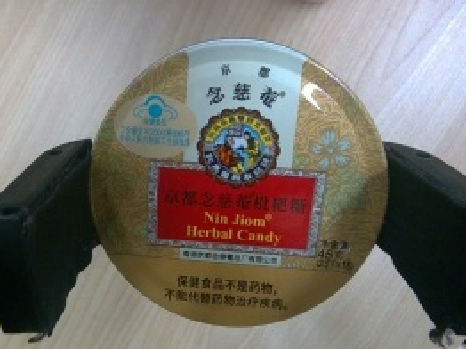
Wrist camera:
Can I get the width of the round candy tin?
~2.6 in.

